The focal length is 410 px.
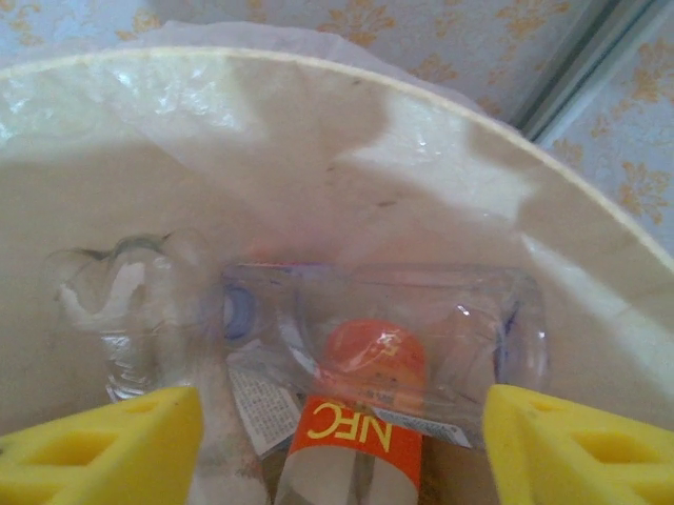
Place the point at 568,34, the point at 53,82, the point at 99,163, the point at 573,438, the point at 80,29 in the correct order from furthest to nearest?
the point at 568,34, the point at 80,29, the point at 99,163, the point at 53,82, the point at 573,438

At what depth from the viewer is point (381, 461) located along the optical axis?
0.150 meters

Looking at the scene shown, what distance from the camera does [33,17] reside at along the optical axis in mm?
245

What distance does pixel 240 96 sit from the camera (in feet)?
0.373

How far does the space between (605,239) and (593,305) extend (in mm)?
22

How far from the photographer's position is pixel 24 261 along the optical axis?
138mm

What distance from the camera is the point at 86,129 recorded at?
0.114 m

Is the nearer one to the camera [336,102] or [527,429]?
[527,429]

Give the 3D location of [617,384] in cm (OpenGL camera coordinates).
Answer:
(7.6, -3.7, -11.2)

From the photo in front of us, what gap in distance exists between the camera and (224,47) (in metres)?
0.104

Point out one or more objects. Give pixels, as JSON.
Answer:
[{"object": "clear bottle", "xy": [464, 337]}]

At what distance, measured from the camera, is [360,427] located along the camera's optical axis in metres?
0.154

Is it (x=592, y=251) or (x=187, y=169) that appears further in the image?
(x=187, y=169)

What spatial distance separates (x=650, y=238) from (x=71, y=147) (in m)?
0.152

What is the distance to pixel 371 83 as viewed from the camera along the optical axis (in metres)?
0.105

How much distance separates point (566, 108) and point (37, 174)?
0.432m

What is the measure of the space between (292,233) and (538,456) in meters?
0.126

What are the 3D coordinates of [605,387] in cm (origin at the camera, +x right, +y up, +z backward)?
(7.6, -4.0, -11.7)
